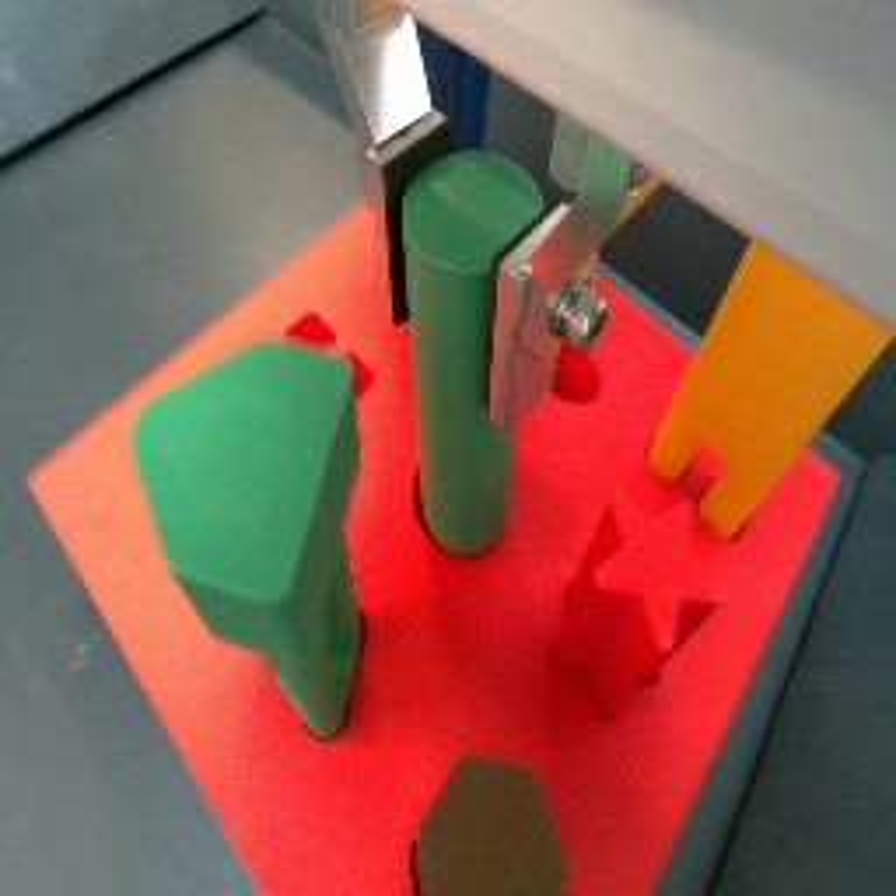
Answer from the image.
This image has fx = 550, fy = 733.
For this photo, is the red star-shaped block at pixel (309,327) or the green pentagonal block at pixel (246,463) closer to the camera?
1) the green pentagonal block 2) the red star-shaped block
1

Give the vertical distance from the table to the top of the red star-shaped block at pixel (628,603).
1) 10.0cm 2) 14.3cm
1

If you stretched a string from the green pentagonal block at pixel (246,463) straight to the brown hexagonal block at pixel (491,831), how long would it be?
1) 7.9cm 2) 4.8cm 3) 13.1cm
1

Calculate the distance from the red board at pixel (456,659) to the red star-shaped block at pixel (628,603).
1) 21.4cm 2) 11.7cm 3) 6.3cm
3

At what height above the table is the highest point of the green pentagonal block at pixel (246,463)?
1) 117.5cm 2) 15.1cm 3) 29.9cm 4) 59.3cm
2

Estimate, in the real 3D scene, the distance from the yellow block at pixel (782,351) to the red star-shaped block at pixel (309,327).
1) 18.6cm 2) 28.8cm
1

